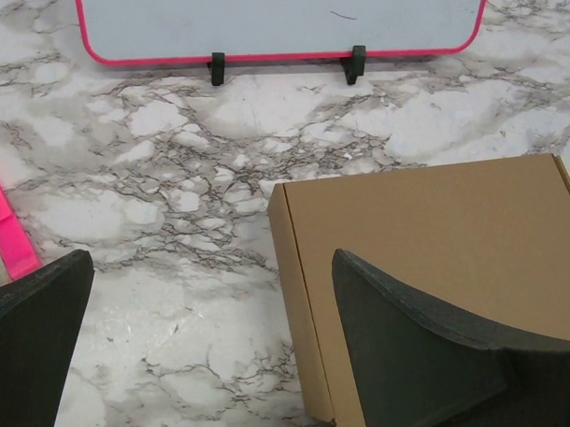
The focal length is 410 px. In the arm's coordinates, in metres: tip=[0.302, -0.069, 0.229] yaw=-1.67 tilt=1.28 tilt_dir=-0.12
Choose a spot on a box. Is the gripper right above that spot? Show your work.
Box: at (473, 228)
Where the gripper would land: (202, 329)
Offset right in the picture ≈ 0.220 m
Offset up in the picture ≈ 0.074 m
Picture right, in the arm's axes = (cos(yaw), sin(yaw)) = (cos(-1.67), sin(-1.67)) = (-0.099, -0.995)
Picture up, in the arm's axes = (-sin(yaw), cos(yaw)) = (0.995, -0.099)
Move = offset right × picture right + offset up × picture up = 0.220 × (-0.099, -0.995) + 0.074 × (0.995, -0.099) = (0.052, -0.226) m
Target = tip + move = (0.302, -0.069) + (0.052, -0.226) = (0.354, -0.295) m
Length of the move = √(0.052² + (-0.226)²) = 0.232 m
Lined up (within 0.02 m)? 0.232 ≥ 0.02, so no
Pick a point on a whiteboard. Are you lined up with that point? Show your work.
Whiteboard: at (153, 21)
Where the gripper would land: (202, 329)
Offset right in the picture ≈ -0.056 m
Offset up in the picture ≈ 0.284 m
Picture right, in the arm's axes = (cos(yaw), sin(yaw)) = (cos(-1.67), sin(-1.67)) = (-0.099, -0.995)
Picture up, in the arm's axes = (-sin(yaw), cos(yaw)) = (0.995, -0.099)
Move = offset right × picture right + offset up × picture up = -0.056 × (-0.099, -0.995) + 0.284 × (0.995, -0.099) = (0.288, 0.028) m
Target = tip + move = (0.302, -0.069) + (0.288, 0.028) = (0.590, -0.041) m
Length of the move = √(0.288² + 0.028²) = 0.289 m
Lined up (within 0.02 m)? 0.289 ≥ 0.02, so no
